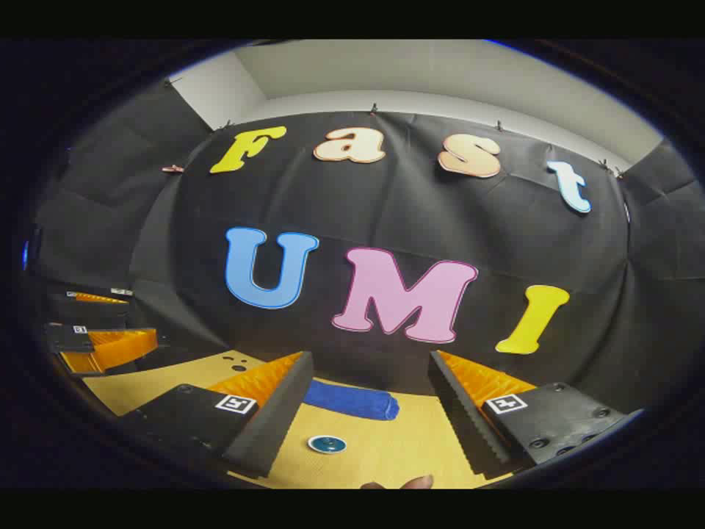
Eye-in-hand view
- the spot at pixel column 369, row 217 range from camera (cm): 59.4
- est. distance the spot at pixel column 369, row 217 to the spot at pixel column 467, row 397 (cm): 56.5
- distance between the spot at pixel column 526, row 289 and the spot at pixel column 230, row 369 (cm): 107.5
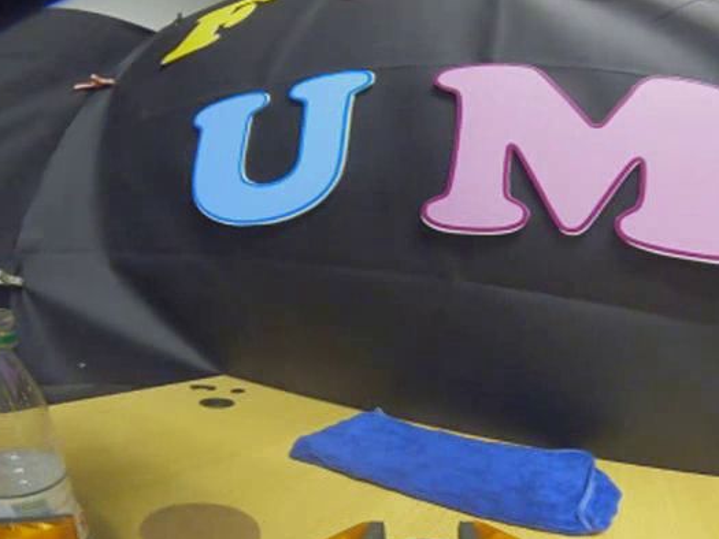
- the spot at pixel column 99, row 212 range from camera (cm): 69.3
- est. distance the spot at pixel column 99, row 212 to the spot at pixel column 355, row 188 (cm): 54.5
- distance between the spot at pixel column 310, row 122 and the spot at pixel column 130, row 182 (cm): 39.0
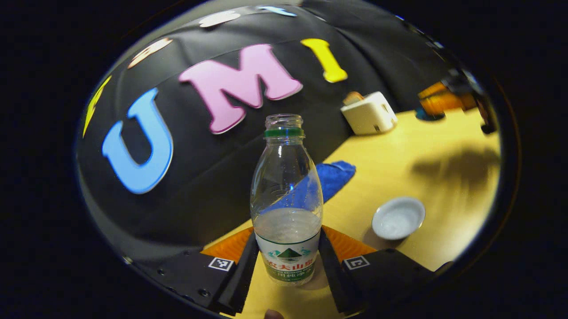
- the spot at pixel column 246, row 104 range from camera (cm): 36.7
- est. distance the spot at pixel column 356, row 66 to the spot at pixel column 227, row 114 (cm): 66.0
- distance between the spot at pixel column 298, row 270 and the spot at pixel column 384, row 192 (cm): 22.9
